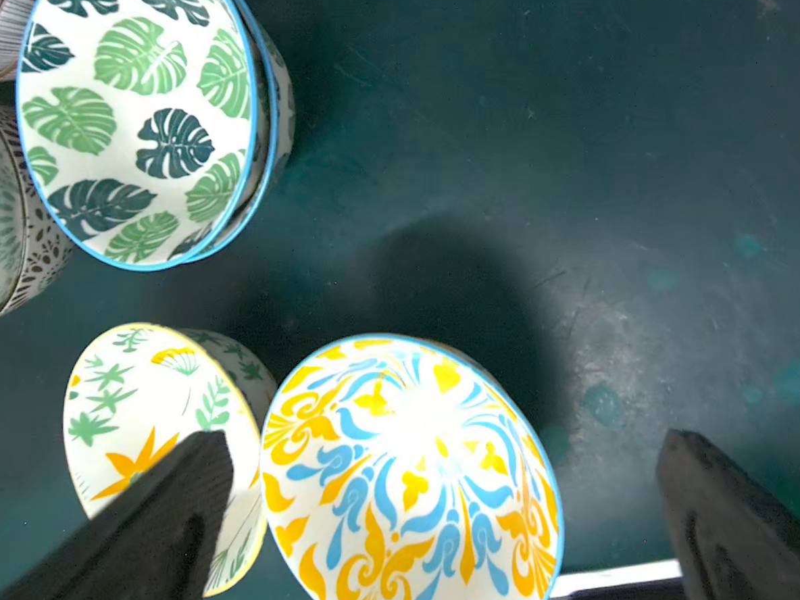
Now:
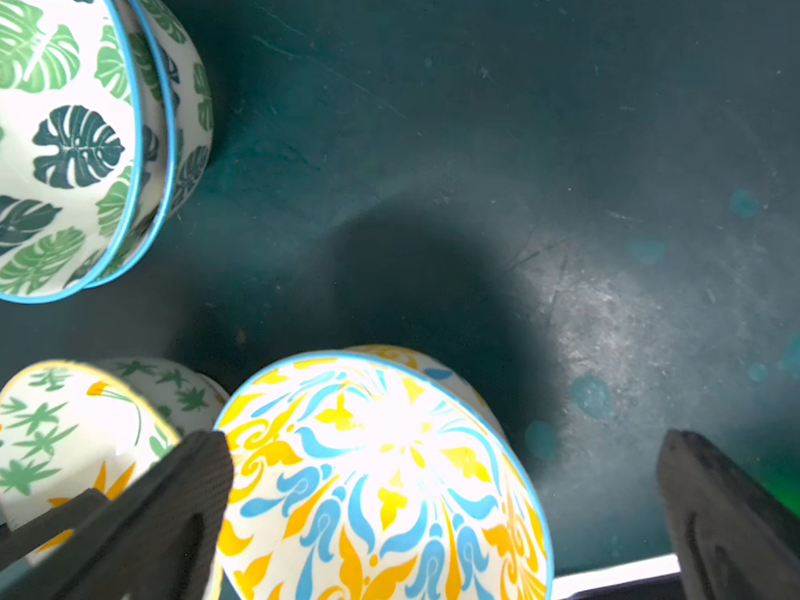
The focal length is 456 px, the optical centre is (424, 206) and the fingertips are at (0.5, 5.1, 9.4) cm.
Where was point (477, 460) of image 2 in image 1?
[496, 453]
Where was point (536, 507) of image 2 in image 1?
[553, 487]
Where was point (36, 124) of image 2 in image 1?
[142, 122]
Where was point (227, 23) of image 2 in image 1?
[311, 52]
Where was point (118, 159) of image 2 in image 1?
[208, 158]
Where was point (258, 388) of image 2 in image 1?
[320, 362]
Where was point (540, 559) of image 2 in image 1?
[553, 536]
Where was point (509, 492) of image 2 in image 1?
[525, 481]
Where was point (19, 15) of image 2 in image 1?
[145, 31]
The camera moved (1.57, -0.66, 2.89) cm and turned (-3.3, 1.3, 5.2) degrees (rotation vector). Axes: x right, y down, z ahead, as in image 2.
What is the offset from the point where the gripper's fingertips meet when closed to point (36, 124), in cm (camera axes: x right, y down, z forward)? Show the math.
Match in image 1: (142, 122)
Lens distortion: small
Without the rotation = (142, 122) rotated by (3.3, -1.3, -5.2) degrees = (116, 120)
Shift in x = 116 − 36 = 80 px
Pixels from centre = 116 − 424 = -308 px
Depth = (focal length × move right − pixels from centre × move ahead) / shift = (456 × 1.57 − (-308) × 2.89) / 80 = (715.92 − (-890.12)) / 80 = 1606.04 / 80 = 20.1 cm
Right of the camera ≈ -17.2 cm
Down from the camera ≈ -3.4 cm
Offset = (right, down, depth) − fingertips = (-17.2, -3.4, 20.1) − (0.5, 5.1, 9.4) = (-17.7, -8.5, 10.7) cm
Between the fingers? no
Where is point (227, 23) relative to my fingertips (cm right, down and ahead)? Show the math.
Match in image 1: (311, 52)
Lens distortion: small
Without the rotation = (311, 52) rotated by (3.3, -1.3, -5.2) degrees = (282, 33)
Shift in x = 282 − 227 = 55 px
Pixels from centre = 282 − 424 = -142 px
Depth = (focal length × move right − pixels from centre × move ahead) / shift = (456 × 1.57 − (-142) × 2.89) / 55 = (715.92 − (-410.38)) / 55 = 1126.3 / 55 = 20.5 cm
Right of the camera ≈ -8.9 cm
Down from the camera ≈ -7.7 cm
Offset = (right, down, depth) − fingertips = (-8.9, -7.7, 20.5) − (0.5, 5.1, 9.4) = (-9.4, -12.8, 11.1) cm
Between the fingers? no
